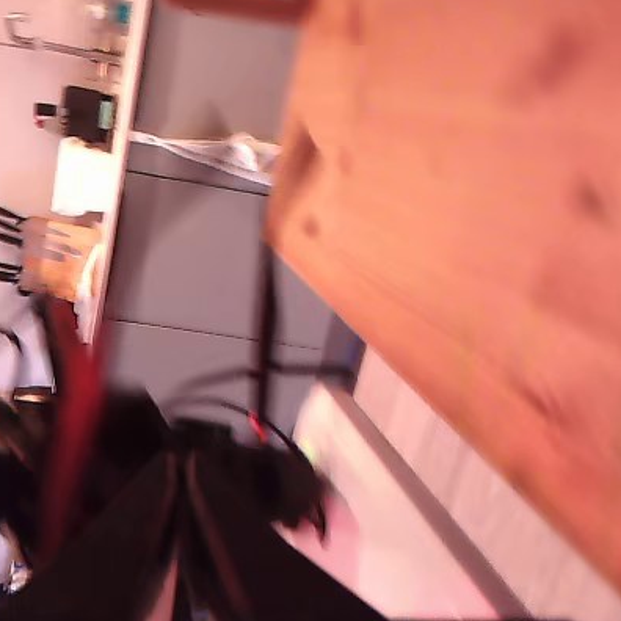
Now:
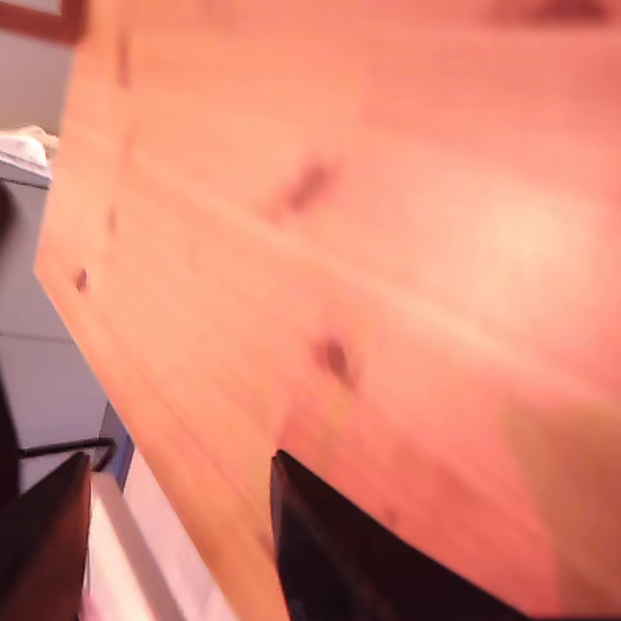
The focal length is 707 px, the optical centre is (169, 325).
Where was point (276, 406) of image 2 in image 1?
[529, 267]
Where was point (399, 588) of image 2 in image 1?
on the gripper
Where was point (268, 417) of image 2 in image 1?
[520, 280]
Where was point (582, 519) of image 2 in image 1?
out of view
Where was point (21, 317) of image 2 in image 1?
[229, 317]
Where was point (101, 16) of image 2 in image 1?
out of view
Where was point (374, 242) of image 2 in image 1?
out of view
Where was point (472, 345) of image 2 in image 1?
out of view
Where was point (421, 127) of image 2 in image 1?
out of view
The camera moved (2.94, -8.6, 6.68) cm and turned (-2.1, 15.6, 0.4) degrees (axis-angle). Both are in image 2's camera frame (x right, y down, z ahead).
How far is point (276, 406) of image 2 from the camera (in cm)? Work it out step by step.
Match in image 1: (529, 267)
Lens distortion: small
Corrected for the turn = (529, 267) rotated by (2.1, -15.6, -0.4) degrees = (312, 246)
Shift in y = 246 - 406 = -160 px
Pixels from centre = 246 - 325 = -79 px
Depth = (focal length · move down - pixels from centre · move ahead) / shift = (707 · (-8.6) - (-79) · 6.68) / (-160) = (-6080.2 - (-527.72)) / (-160) = -5552.48 / (-160) = 34.7 cm
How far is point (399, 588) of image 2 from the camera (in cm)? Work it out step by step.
Match in image 1: it moves with the camera, so can't triangulate
Estimated depth ≈ 8.4 cm
